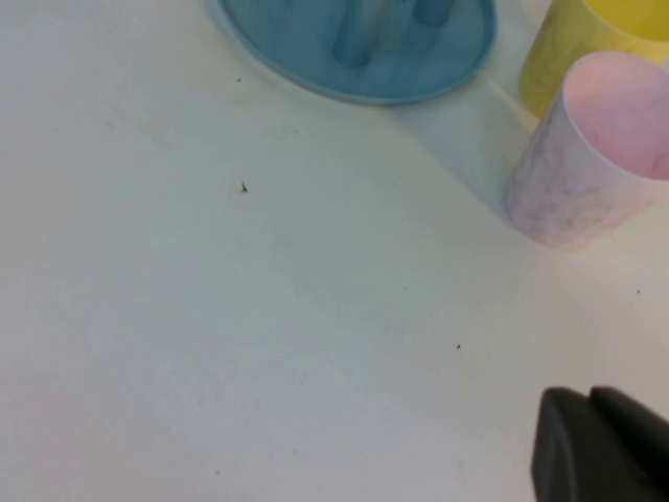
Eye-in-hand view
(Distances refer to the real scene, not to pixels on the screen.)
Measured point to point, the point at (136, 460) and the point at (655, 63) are thirty-three centimetres apart.
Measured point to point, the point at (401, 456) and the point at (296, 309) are nine centimetres apart.
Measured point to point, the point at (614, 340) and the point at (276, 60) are twenty-five centimetres apart.
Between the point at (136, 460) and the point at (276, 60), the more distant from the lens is the point at (276, 60).
